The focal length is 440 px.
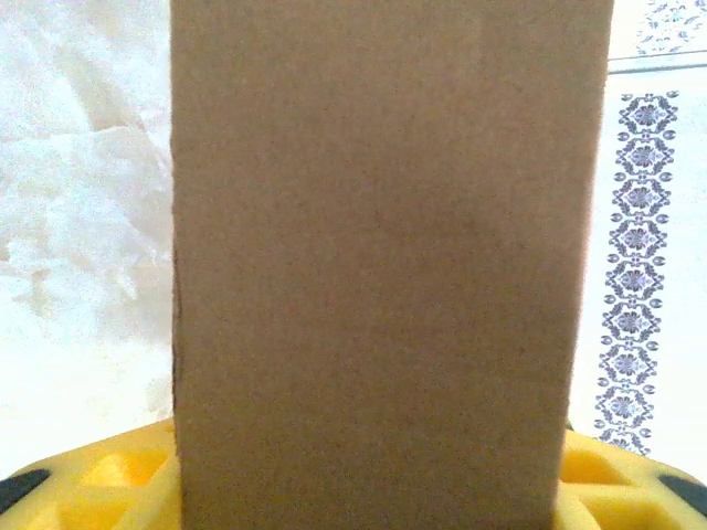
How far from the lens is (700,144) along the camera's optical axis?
23.20 inches

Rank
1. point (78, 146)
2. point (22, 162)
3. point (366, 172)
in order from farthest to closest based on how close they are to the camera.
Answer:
1. point (78, 146)
2. point (22, 162)
3. point (366, 172)

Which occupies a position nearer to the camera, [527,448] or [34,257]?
[527,448]

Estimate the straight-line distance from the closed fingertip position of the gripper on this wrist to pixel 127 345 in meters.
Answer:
0.193

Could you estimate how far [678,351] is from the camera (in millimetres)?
578

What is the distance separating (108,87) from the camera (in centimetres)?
21.8

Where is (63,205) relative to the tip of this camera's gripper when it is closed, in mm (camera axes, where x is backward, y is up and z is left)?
(-109, 64, 134)

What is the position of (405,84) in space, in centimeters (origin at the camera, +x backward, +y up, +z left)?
(-4.8, 2.1, -0.7)

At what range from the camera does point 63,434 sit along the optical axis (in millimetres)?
211

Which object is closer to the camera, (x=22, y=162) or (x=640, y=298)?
(x=22, y=162)

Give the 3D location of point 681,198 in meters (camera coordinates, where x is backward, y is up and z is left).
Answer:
(-0.593, 0.097, -0.462)

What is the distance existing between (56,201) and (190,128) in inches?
7.43

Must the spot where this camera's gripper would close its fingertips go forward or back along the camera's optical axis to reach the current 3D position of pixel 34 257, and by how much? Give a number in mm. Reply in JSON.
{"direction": "forward", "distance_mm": 99}

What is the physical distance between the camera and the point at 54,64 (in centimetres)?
19.3

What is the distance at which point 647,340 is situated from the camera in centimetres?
59.4

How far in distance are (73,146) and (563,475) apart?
232 mm

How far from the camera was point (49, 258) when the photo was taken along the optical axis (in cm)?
19.8

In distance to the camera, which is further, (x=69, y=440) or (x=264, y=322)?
(x=69, y=440)

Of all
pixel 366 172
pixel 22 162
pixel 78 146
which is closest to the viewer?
pixel 366 172

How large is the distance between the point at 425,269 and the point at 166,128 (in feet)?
0.810

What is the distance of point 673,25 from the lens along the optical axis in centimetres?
53.5

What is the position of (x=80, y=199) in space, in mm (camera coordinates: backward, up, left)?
(-209, 34, 129)

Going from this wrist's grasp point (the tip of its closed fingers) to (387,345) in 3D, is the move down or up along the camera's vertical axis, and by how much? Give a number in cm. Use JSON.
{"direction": "up", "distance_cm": 2.5}

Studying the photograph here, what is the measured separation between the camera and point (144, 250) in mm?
247

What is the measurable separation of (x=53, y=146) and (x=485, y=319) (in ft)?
0.712

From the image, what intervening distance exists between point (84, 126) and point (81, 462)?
0.193 m

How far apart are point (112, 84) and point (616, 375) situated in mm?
677
